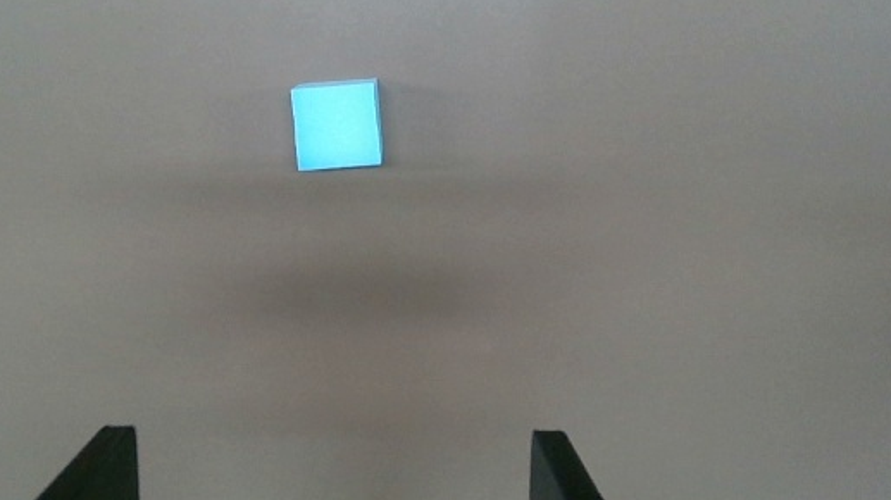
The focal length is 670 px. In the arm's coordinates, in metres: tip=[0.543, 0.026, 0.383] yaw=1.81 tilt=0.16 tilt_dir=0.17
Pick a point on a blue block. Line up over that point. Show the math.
Blue block: at (336, 121)
Going straight down, the gripper lands at: (369, 162)
Gap right in the image ≈ -0.023 m
Gap up in the image ≈ 0.030 m
Image right, in the arm's axes = (cos(yaw), sin(yaw)) = (cos(1.81), sin(1.81)) = (-0.237, 0.972)
Image up, in the arm's axes = (-sin(yaw), cos(yaw)) = (-0.972, -0.237)
Move = gap right × image right + gap up × image up = -0.023 × (-0.237, 0.972) + 0.030 × (-0.972, -0.237) = (-0.024, -0.029) m
Goal = tip + move = (0.543, 0.026) + (-0.024, -0.029) = (0.519, -0.003) m
Distance to move = √((-0.024)² + (-0.029)²) = 0.038 m
Lined up to begin with (within 0.02 m)? 0.038 ≥ 0.02, so no
